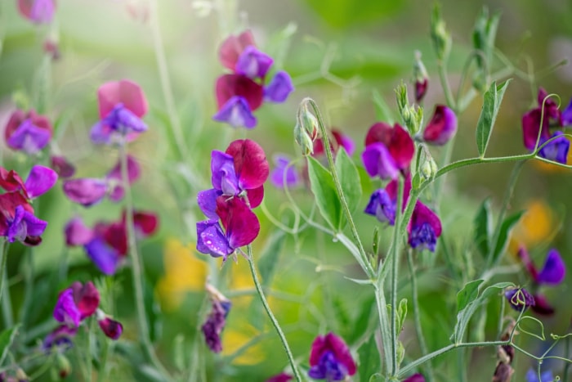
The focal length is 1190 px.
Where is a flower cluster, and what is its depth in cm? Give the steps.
Position in the image: (392, 165)
Edges: (374, 124), (422, 247)
Size in the image = √((422 - 374)² + (247 - 124)²) = 132 px
Real size ≈ 7.5 cm
Distance = focal length × real size / size in the image = 1190 × 7.5 / 132 = 67.6 cm
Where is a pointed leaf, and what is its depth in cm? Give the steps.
Position in the image: (348, 182)
Edges: (342, 147), (342, 228)
Size in the image = 228 - 147 = 81 px
Real size ≈ 4.7 cm
Distance = focal length × real size / size in the image = 1190 × 4.7 / 81 = 69.0 cm
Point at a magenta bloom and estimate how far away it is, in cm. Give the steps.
Position in the image: (119, 112)
Edges: (109, 143), (130, 81)
Size in the image = √((130 - 109)² + (143 - 81)²) = 65 px
Real size ≈ 4.4 cm
Distance = focal length × real size / size in the image = 1190 × 4.4 / 65 = 80.6 cm
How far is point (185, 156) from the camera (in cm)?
87.2
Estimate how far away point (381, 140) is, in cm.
68.3
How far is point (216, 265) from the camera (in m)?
0.864
